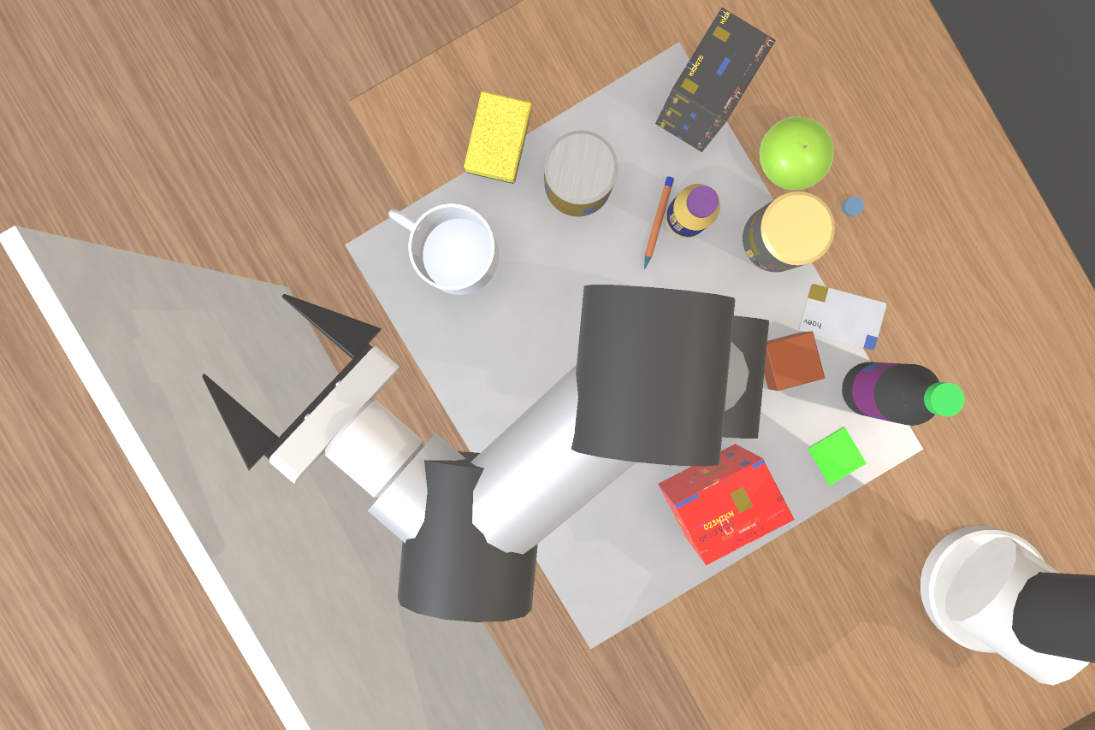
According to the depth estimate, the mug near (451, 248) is 1169 millimeters from the camera.
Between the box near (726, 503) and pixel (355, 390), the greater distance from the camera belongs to the box near (726, 503).
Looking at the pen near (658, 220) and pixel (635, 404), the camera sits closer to pixel (635, 404).
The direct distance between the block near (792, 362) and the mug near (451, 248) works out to 388 millimeters.
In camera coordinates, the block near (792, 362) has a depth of 1124 millimeters.
